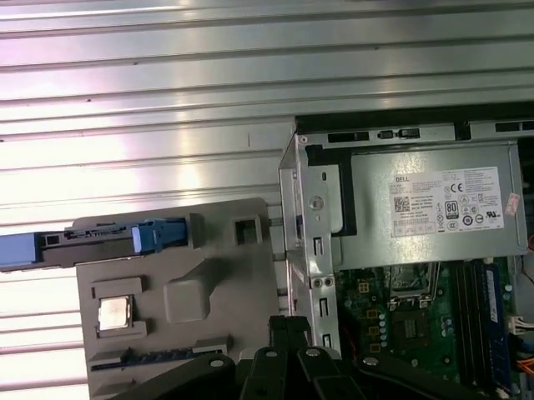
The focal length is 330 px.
For a two-finger grasp, how wide is the processor chip at (x=113, y=312)?
34 mm, roughly.

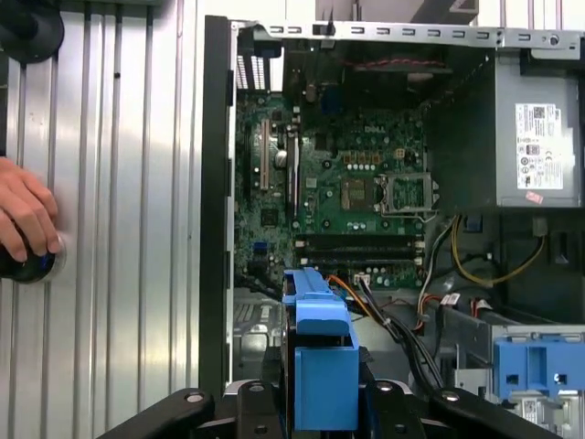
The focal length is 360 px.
For a two-finger grasp, how wide is the grey box at (x=472, y=139)?
160 mm, roughly.

